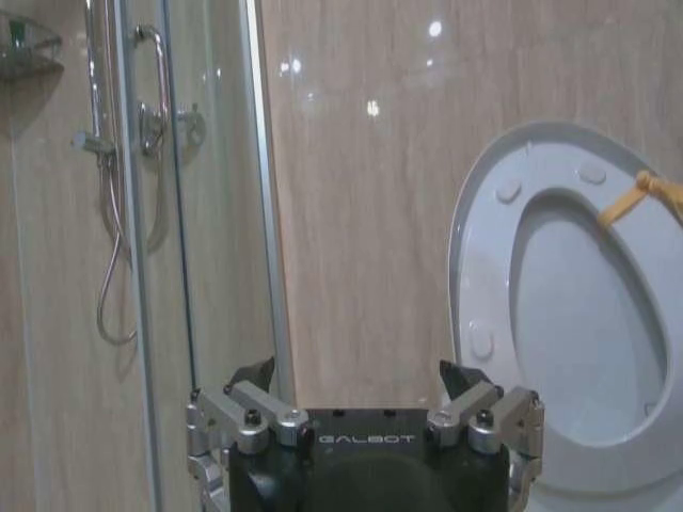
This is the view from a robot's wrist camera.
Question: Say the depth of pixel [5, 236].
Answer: About 108.3 cm from the camera.

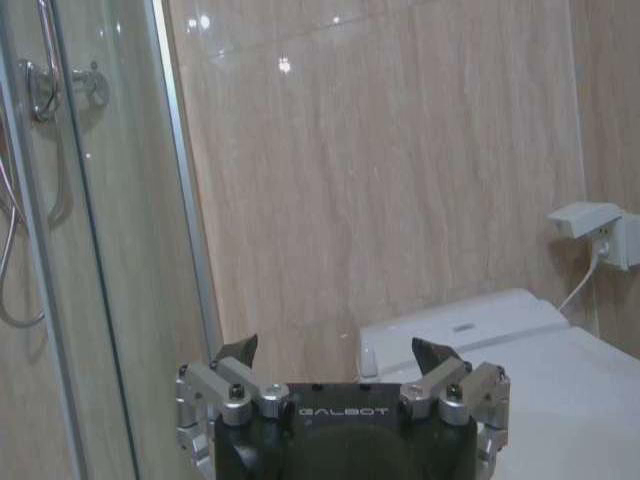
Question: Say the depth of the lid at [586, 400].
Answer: About 45.1 cm from the camera.

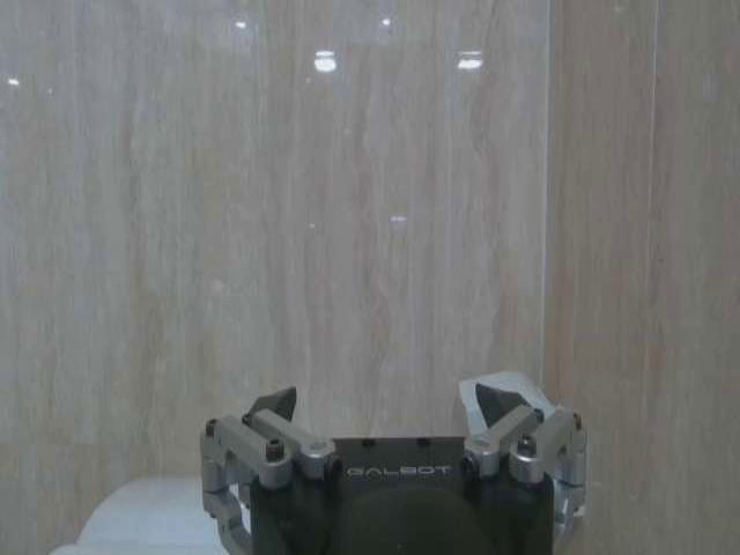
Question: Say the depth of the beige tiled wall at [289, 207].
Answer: About 60.5 cm from the camera.

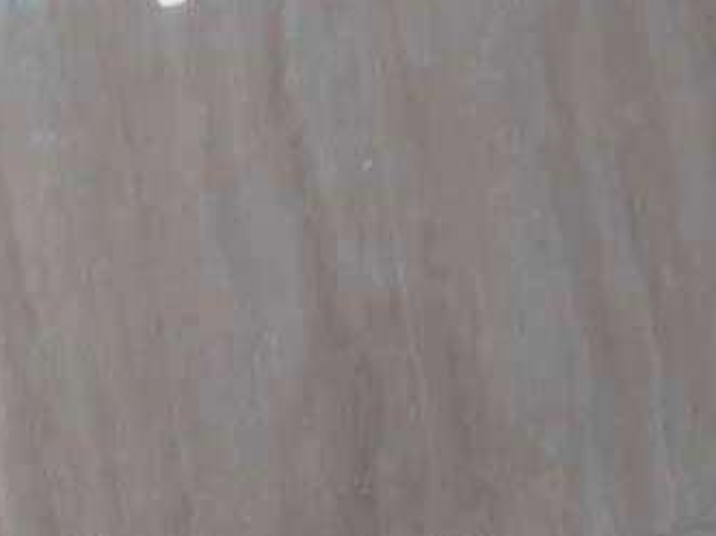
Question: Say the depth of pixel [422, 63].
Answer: About 68.3 cm from the camera.

